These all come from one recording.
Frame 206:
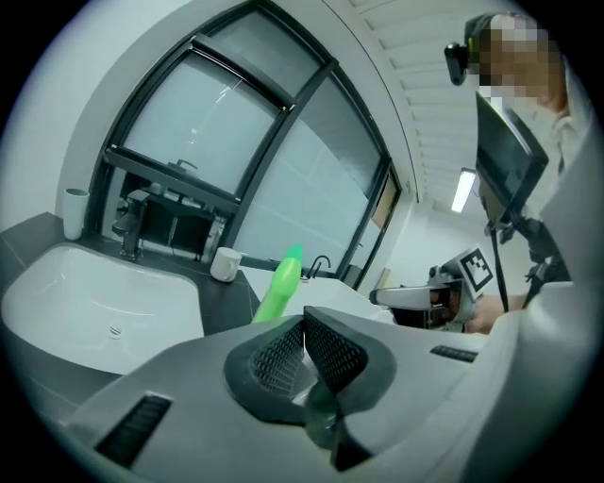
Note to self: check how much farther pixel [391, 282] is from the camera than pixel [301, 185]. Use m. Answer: 1.57
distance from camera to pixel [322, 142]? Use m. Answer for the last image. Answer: 1.14
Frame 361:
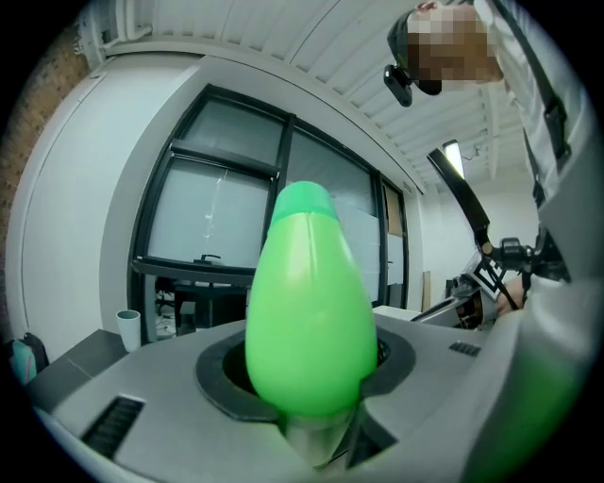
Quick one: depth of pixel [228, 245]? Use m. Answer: 0.92
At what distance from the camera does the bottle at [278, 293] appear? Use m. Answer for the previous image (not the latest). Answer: 0.19
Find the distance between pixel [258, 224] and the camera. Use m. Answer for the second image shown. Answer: 1.04
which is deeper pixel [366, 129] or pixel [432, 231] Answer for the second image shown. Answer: pixel [432, 231]
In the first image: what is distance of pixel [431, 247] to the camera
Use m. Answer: 2.40
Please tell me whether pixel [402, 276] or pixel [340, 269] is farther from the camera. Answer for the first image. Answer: pixel [402, 276]
